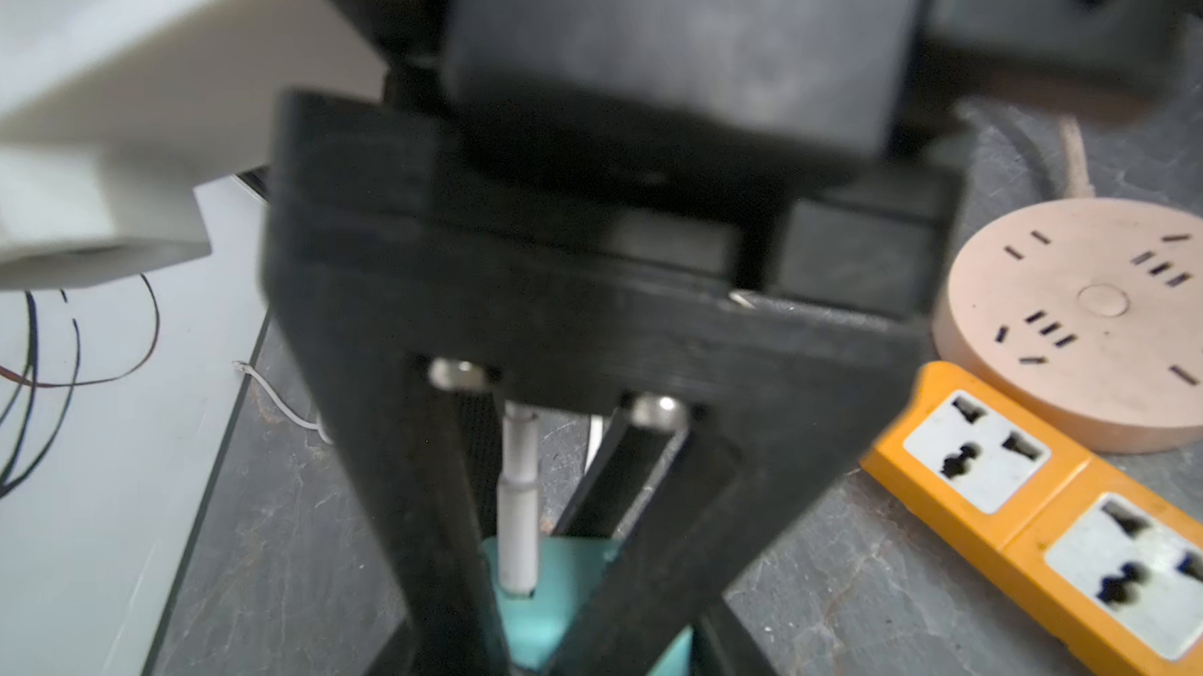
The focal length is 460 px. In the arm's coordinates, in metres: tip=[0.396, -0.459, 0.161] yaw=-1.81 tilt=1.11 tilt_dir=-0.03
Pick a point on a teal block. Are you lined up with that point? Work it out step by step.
Teal block: at (538, 627)
Where the gripper would land, going straight down: (568, 585)
Offset right in the image: about 0.001 m
Offset up in the image: about -0.008 m
Image right, in the arm's axes = (cos(yaw), sin(yaw)) = (cos(-1.81), sin(-1.81)) = (-0.237, -0.972)
Image up, in the arm's axes = (-sin(yaw), cos(yaw)) = (0.972, -0.237)
Move = offset right * image right + offset up * image up = 0.001 * (-0.237, -0.972) + (-0.008) * (0.972, -0.237) = (-0.008, 0.001) m
Target = tip + move = (0.396, -0.459) + (-0.008, 0.001) = (0.388, -0.458) m
Length of the move = sqrt((-0.008)^2 + 0.001^2) = 0.008 m
Lined up (within 0.02 m)? 0.008 < 0.02, so yes
